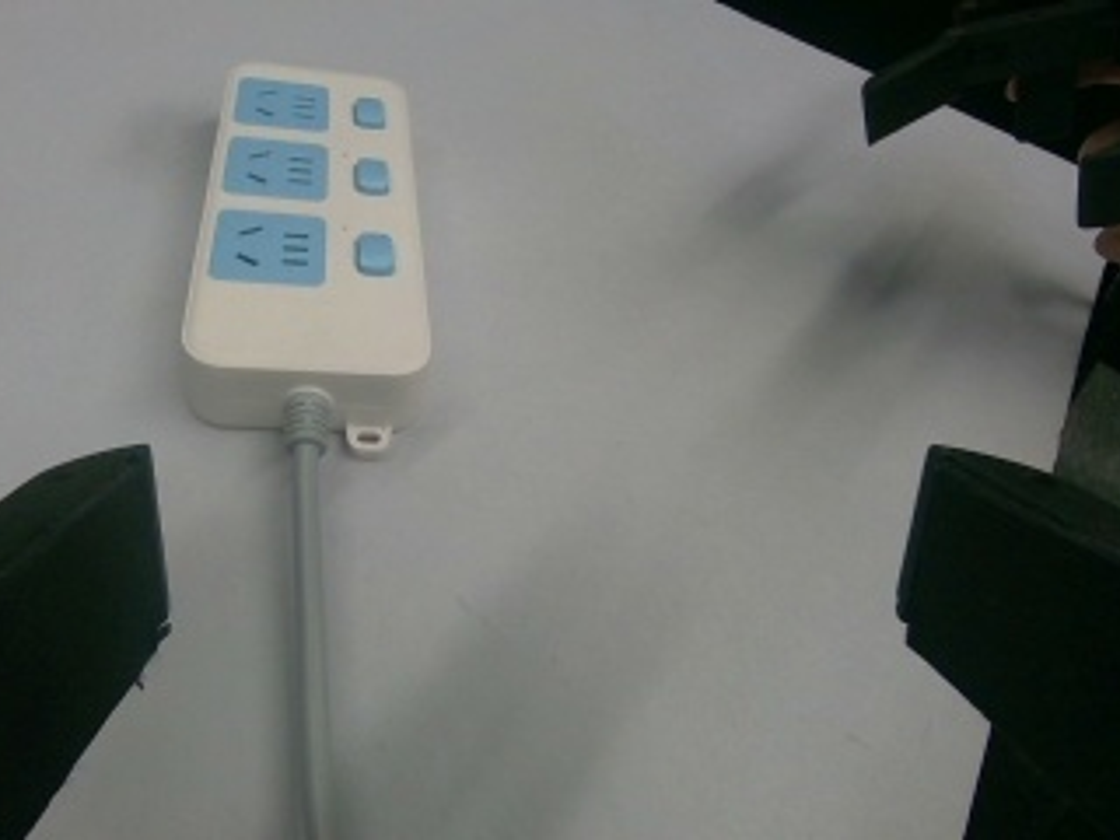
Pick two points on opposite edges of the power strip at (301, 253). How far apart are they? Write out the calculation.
Physical span ≈ 7.0 cm
Edge pixels: (201, 237), (422, 274)
Span in pixels = √((422 - 201)² + (274 - 237)²) = 224 px
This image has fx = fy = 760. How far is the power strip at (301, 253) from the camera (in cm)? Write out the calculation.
Distance from the camera = focal length · physical span / span in pixels = 760 · 7.0 / 224 = 23.8 cm
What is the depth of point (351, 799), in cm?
17.3
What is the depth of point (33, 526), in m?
0.07
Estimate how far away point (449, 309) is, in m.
0.28
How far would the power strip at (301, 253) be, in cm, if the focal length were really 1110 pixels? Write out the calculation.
Distance from the camera = focal length · physical span / span in pixels = 1110 · 7.0 / 224 = 34.7 cm
